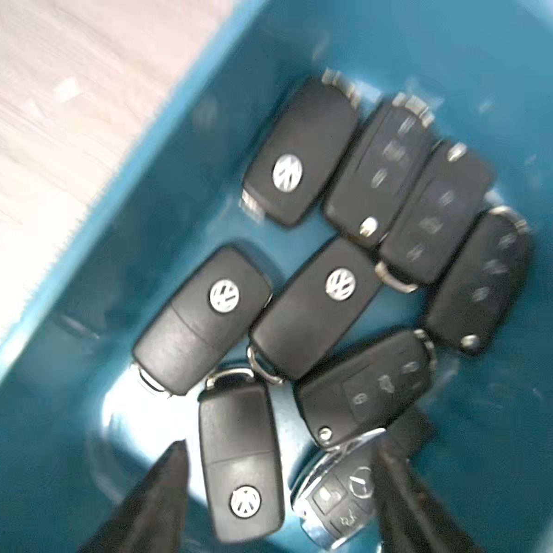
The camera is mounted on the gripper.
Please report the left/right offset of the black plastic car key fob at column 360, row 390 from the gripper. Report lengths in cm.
Estimate: 2.9 cm to the right.
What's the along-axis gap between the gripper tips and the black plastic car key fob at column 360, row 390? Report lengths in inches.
It's 1.4 in.
